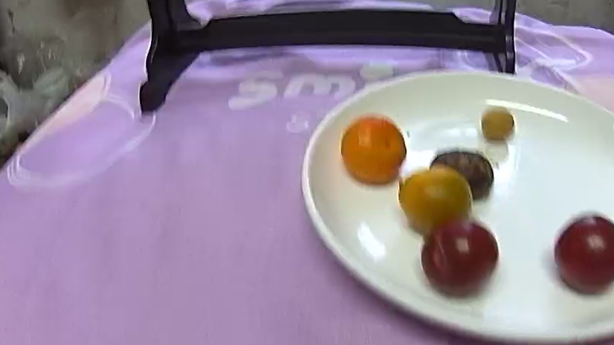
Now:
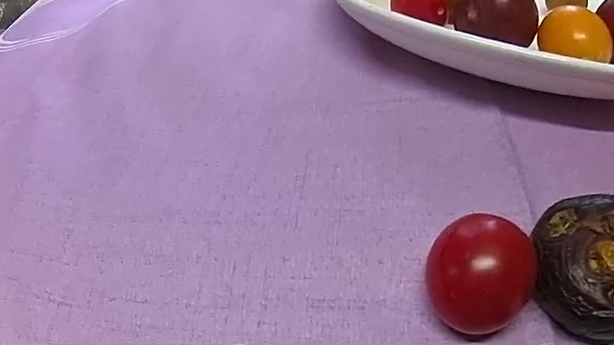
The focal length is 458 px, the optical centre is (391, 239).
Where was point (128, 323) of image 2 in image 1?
out of view
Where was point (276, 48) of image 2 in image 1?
[267, 254]
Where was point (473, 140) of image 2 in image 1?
out of view
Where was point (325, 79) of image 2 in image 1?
[308, 303]
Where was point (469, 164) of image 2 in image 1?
out of view
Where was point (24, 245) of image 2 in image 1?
out of view
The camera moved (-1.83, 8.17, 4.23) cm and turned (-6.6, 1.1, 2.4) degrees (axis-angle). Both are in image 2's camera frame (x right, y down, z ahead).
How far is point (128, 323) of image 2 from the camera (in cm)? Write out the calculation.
Match in image 1: out of view, so can't triangulate
Depth ≈ 12.6 cm
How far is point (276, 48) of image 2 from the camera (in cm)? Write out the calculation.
Match in image 1: (267, 254)
Lens distortion: too large to triangulate
Depth ≈ 21.9 cm
